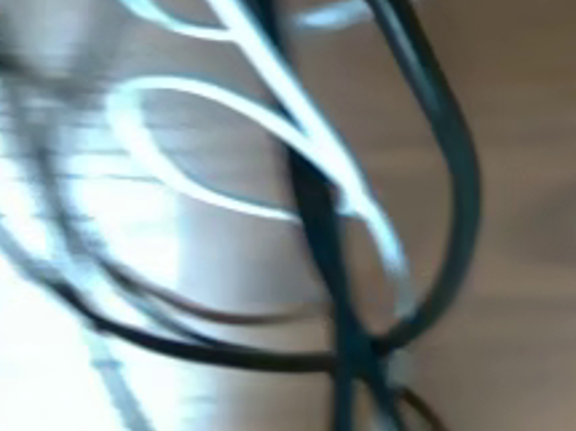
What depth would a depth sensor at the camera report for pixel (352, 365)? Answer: Around 34.4 cm.
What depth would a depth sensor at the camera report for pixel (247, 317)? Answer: Around 32.2 cm.
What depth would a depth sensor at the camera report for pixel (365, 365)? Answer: Around 34.6 cm.
